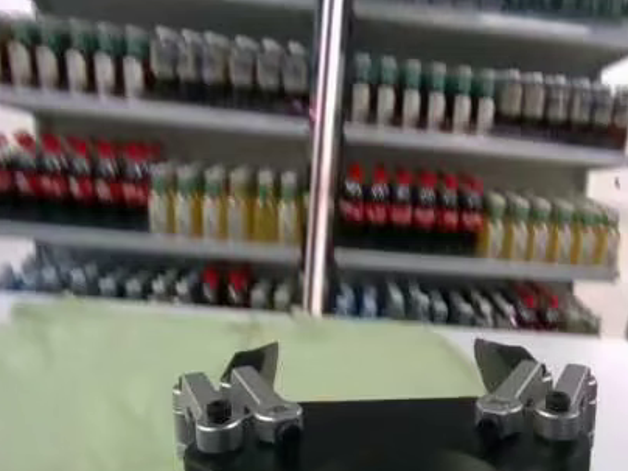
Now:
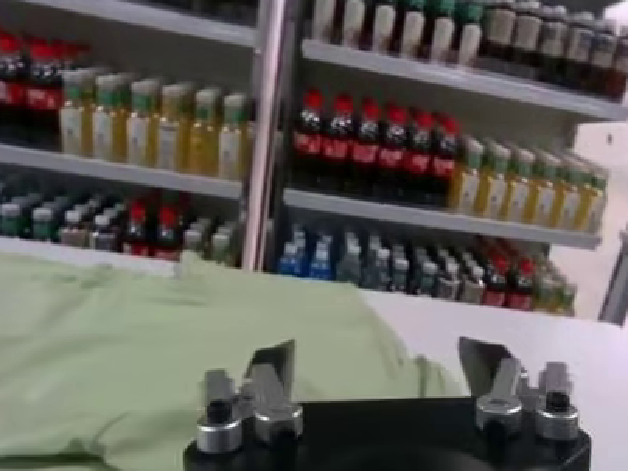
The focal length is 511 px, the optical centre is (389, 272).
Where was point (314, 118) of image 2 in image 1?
[357, 189]
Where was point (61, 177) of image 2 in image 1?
[147, 256]
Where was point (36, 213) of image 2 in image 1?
[128, 284]
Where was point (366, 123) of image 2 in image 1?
[400, 189]
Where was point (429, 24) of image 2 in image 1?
[450, 101]
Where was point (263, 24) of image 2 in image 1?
[311, 114]
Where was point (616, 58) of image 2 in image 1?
[614, 114]
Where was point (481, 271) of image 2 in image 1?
[511, 308]
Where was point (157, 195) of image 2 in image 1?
[226, 263]
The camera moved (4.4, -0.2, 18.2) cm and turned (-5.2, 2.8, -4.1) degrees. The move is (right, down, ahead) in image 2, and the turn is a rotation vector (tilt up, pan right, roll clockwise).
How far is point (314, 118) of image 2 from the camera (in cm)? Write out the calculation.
In image 1: (357, 189)
Lens distortion: small
Corrected for the turn = (357, 189) rotated by (5.2, -2.8, 4.1) degrees = (339, 137)
Disparity in x = 339 - 314 = 25 px
Pixels from centre = 339 - 389 = -50 px
Depth = (focal length * move right - pixels from centre * move ahead) / disparity = (511 * 4.4 - (-50) * 18.2) / 25 = (2248.4 - (-910)) / 25 = 3158.4 / 25 = 126.3 cm
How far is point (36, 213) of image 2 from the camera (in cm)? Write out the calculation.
In image 1: (128, 284)
Lens distortion: small
Corrected for the turn = (128, 284) rotated by (5.2, -2.8, 4.1) degrees = (96, 217)
Disparity in x = 96 - 36 = 60 px
Pixels from centre = 96 - 389 = -293 px
Depth = (focal length * move right - pixels from centre * move ahead) / disparity = (511 * 4.4 - (-293) * 18.2) / 60 = (2248.4 - (-5332.6)) / 60 = 7581 / 60 = 126.3 cm
